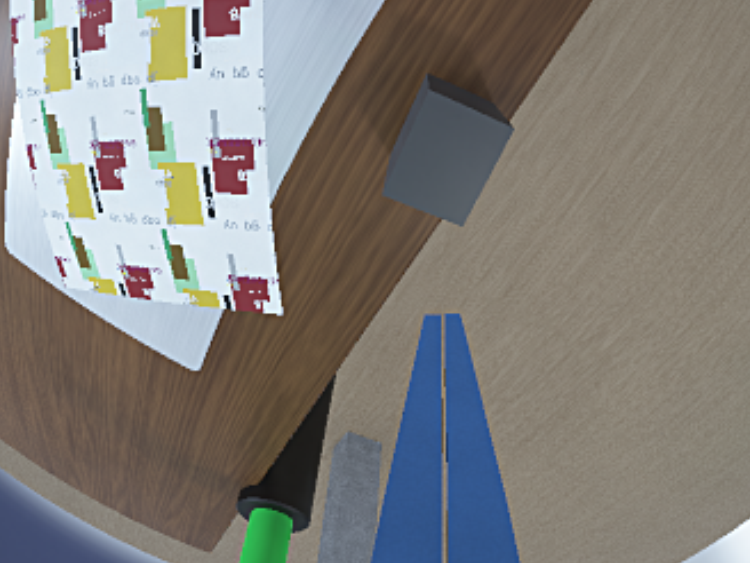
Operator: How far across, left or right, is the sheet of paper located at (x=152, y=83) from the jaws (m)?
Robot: Something like 0.174m left.
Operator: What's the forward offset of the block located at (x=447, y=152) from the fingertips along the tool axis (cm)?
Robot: Approx. 9.0cm.
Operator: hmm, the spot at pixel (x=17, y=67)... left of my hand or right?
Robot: Looks like left.
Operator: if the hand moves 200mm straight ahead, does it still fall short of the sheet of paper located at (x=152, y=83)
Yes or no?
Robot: no
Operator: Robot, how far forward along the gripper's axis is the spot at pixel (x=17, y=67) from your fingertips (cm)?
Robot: Around 13.8cm to go.
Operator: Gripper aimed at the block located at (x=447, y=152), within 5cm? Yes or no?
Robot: yes
